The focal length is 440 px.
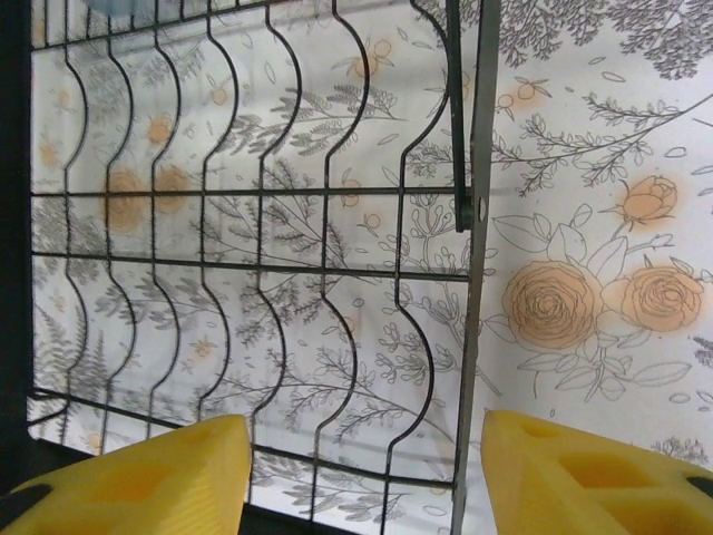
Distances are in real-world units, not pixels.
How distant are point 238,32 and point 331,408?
8.32 inches

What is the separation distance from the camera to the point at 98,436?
297 mm

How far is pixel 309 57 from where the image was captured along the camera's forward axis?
0.225 metres

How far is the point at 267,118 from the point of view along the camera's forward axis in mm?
235

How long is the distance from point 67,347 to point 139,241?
10.4 cm

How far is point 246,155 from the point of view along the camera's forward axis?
24.2 centimetres

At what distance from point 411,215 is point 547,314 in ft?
0.247

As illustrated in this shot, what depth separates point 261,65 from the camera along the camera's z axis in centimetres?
23.6

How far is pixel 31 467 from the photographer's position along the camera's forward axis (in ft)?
0.839

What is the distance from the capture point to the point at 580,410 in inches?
7.28

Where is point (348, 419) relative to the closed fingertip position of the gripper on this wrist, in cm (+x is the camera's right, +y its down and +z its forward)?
(-0.7, 4.4, 13.2)

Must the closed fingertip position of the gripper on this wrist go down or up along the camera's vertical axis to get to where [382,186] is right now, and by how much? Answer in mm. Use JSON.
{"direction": "up", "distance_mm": 75}

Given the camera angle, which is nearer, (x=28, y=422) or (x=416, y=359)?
(x=416, y=359)

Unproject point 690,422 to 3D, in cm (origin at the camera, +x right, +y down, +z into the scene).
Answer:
(13.1, 6.2, 17.0)

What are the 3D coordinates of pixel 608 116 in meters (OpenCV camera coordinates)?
(0.102, -0.062, 0.176)

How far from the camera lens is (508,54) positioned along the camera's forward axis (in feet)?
0.620

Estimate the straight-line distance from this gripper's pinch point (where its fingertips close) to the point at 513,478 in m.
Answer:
0.031

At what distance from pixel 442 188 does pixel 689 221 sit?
0.322ft

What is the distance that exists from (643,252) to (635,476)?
5.32 inches

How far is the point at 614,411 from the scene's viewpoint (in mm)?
180

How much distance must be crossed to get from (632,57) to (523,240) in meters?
0.083

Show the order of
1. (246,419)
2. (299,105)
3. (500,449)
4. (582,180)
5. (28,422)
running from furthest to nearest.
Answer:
(28,422), (246,419), (299,105), (582,180), (500,449)

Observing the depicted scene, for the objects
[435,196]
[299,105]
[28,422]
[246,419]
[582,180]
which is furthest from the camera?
[28,422]

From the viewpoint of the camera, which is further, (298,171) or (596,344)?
(298,171)

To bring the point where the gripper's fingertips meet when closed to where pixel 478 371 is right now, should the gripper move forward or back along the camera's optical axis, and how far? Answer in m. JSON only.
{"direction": "forward", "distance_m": 0.107}

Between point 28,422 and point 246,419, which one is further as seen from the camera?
point 28,422

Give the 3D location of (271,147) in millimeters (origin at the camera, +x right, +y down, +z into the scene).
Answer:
(-48, -65, 236)
